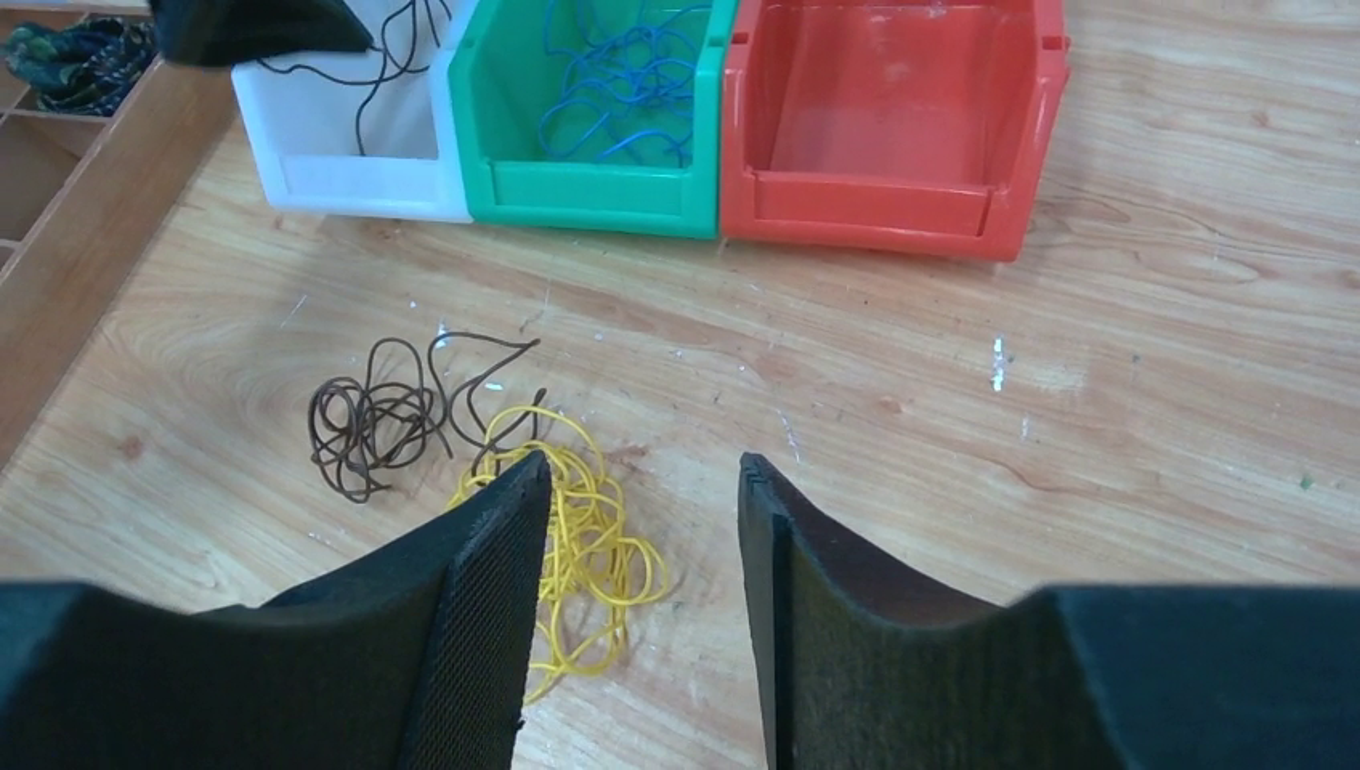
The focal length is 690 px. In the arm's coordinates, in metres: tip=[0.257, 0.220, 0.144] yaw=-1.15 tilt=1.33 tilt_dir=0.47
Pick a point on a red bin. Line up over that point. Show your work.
Red bin: at (874, 201)
Where the gripper would land: (725, 580)
Gap right in the image ≈ 0.070 m
Gap up in the image ≈ 0.136 m
Image right, in the arm's axes = (cos(yaw), sin(yaw)) = (cos(-1.15), sin(-1.15)) = (0.408, -0.913)
Image up, in the arm's axes = (-sin(yaw), cos(yaw)) = (0.913, 0.408)
Move = gap right * image right + gap up * image up = 0.070 * (0.408, -0.913) + 0.136 * (0.913, 0.408) = (0.153, -0.008) m
Target = tip + move = (0.257, 0.220) + (0.153, -0.008) = (0.410, 0.212) m
Length of the move = sqrt(0.153^2 + (-0.008)^2) = 0.153 m
Lined up before moving (within 0.02 m)? 0.153 >= 0.02, so no
